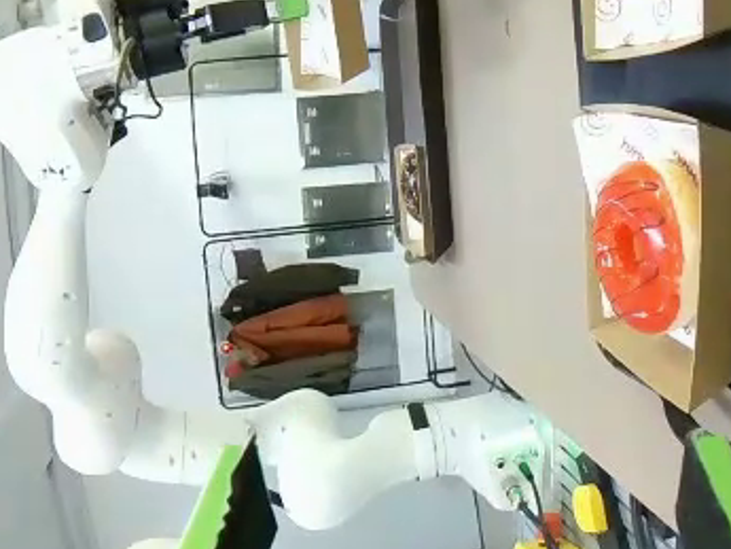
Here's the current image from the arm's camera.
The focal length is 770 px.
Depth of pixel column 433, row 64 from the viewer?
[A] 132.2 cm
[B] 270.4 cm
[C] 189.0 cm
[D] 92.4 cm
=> D
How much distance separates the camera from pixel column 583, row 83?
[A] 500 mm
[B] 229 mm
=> A
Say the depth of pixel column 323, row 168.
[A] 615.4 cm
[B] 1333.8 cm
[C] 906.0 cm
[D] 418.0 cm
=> D
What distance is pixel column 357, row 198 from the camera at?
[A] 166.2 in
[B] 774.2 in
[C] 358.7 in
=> A
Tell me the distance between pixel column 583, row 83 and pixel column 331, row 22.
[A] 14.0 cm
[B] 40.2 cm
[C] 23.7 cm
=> C
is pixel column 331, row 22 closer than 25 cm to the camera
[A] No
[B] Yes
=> A
